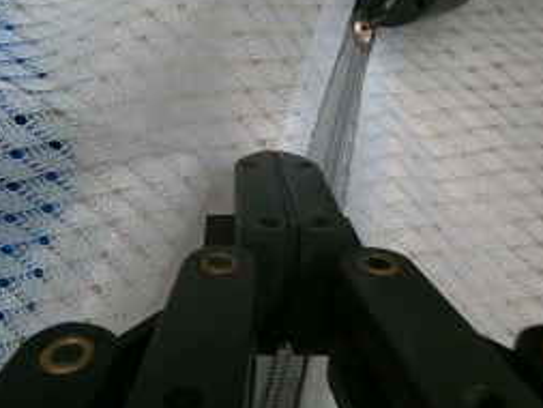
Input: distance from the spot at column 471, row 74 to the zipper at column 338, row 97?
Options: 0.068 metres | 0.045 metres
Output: 0.045 metres
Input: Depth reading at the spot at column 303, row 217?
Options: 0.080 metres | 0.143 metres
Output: 0.080 metres
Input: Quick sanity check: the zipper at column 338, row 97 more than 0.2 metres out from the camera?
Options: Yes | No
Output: No
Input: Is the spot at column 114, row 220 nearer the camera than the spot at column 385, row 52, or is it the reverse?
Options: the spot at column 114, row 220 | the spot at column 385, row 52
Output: the spot at column 114, row 220
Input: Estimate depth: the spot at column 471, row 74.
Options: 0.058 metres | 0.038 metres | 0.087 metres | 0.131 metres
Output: 0.131 metres
